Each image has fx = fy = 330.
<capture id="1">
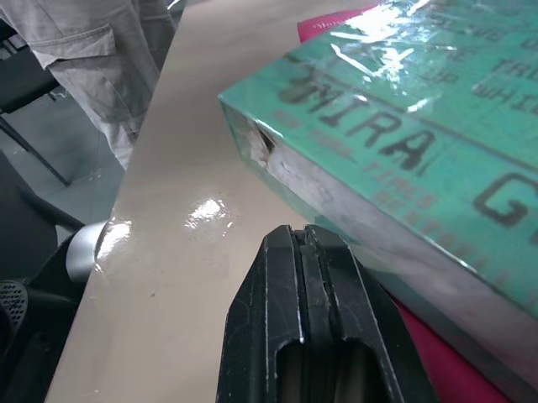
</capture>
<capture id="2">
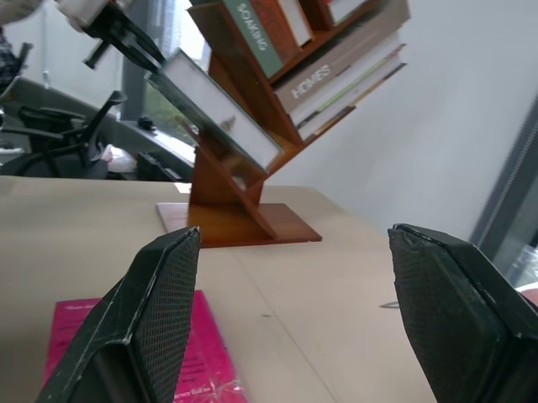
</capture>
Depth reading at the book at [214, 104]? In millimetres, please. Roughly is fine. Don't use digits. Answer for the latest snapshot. four hundred thirty-two millimetres
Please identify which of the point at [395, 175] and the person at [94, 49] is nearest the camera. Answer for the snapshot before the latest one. the point at [395, 175]
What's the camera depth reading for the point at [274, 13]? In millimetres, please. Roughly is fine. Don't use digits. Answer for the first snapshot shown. two hundred sixty-seven millimetres
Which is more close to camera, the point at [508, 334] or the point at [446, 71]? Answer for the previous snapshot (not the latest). the point at [508, 334]
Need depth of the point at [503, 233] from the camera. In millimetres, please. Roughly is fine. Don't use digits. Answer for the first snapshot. sixty-nine millimetres
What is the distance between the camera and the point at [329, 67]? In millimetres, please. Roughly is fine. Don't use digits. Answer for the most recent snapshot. four hundred seventeen millimetres
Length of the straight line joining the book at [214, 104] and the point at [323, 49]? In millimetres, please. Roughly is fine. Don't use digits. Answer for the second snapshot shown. one hundred fifty-two millimetres
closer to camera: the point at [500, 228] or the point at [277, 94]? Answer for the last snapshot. the point at [277, 94]
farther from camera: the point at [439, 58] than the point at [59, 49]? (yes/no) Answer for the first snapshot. no
